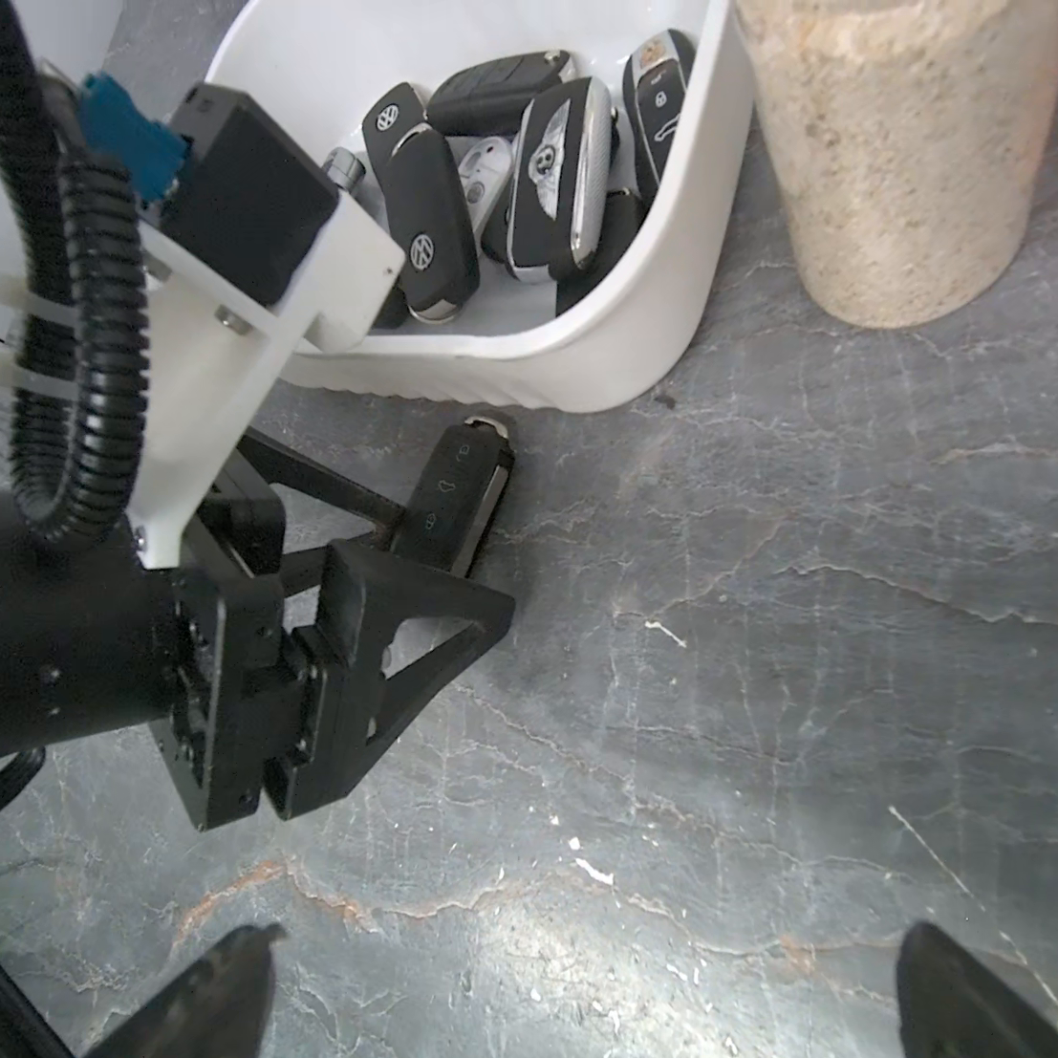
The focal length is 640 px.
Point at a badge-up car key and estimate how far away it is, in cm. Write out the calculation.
Location: (564, 137)
Edges: (548, 280), (571, 81)
Size in the image = √((571 - 548)² + (280 - 81)²) = 200 px
Real size ≈ 7.0 cm
Distance = focal length × real size / size in the image = 640 × 7.0 / 200 = 22.4 cm
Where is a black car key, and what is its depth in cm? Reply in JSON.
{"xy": [482, 101], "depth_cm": 26.5}
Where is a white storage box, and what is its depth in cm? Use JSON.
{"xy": [315, 57], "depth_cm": 29.7}
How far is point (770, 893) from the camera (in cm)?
17.9
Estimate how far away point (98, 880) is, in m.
0.315
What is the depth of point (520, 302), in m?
0.264
